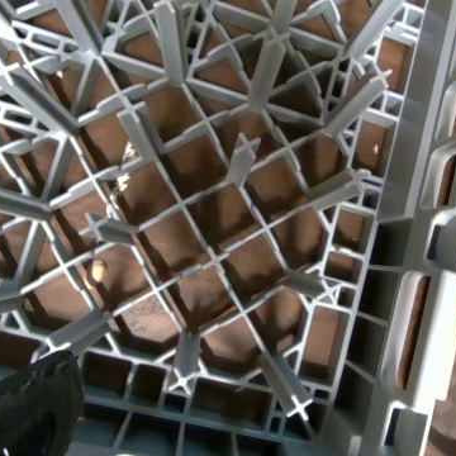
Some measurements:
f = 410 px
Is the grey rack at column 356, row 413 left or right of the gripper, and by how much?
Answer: Best guess: 0.050 metres right.
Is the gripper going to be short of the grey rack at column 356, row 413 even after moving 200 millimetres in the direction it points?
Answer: no
